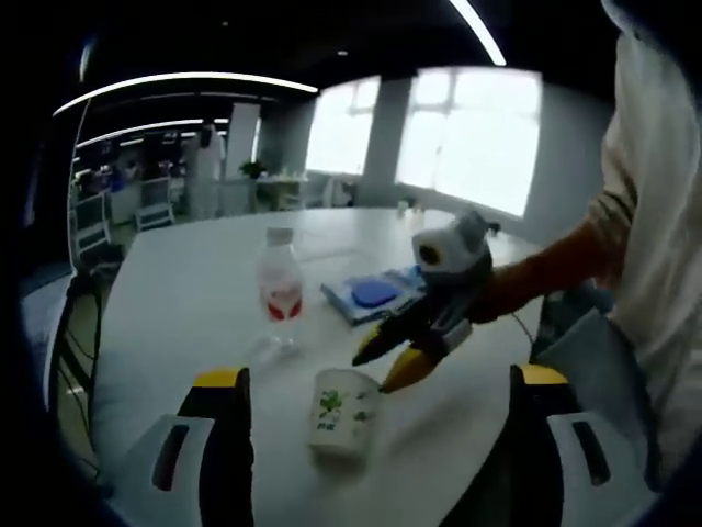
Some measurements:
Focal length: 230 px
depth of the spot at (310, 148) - 408.0 cm
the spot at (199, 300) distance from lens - 35.8 cm
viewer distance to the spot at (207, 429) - 16.1 cm
